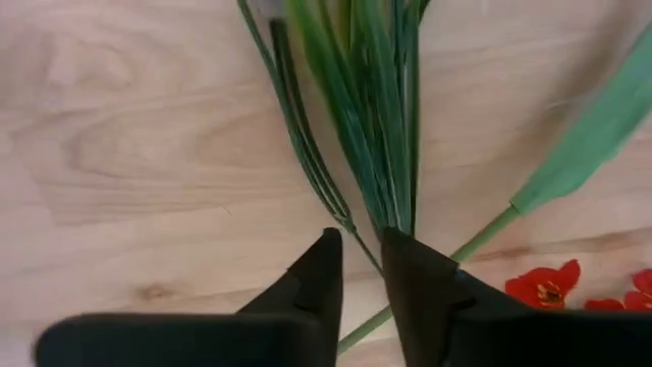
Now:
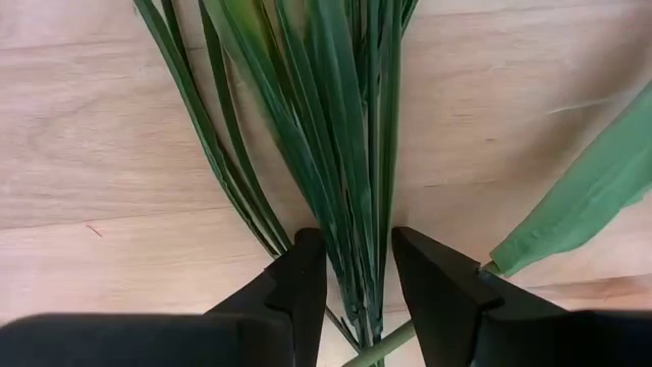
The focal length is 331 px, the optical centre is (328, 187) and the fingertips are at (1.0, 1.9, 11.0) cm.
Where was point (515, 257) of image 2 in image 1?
[529, 199]
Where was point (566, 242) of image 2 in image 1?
[564, 188]
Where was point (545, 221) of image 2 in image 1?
[547, 174]
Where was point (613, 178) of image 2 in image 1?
[591, 144]
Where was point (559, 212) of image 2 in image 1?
[557, 168]
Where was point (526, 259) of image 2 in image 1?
[537, 201]
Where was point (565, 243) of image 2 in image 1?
[564, 189]
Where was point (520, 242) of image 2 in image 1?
[531, 189]
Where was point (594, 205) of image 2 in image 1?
[581, 161]
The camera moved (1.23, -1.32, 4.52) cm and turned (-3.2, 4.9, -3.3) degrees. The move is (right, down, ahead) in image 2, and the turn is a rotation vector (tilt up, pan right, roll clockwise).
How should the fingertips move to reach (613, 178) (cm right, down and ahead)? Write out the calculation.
In image 1: (591, 144)
Lens distortion: small
Without the rotation = (591, 144) rotated by (3.2, -4.9, 3.3) degrees = (552, 142)
Disparity in x = 552 - 613 = -61 px
Pixels from centre = 552 - 328 = 224 px
Depth = (focal length * move right - pixels from centre * move ahead) / disparity = (331 * 1.23 - 224 * 4.52) / (-61) = (407.13 - 1012.48) / (-61) = -605.35 / (-61) = 9.9 cm
Right of the camera = (x - centre x) * depth / focal length = (613 - 328) * 9.9 / 331 = 8.5 cm
Down from the camera = (y - centre y) * depth / focal length = (178 - 187) * 9.9 / 331 = -0.3 cm
Offset = (right, down, depth) - fingertips = (8.5, -0.3, 9.9) - (1.0, 1.9, 11.0) = (7.5, -2.2, -1.1) cm
Between the fingers? no
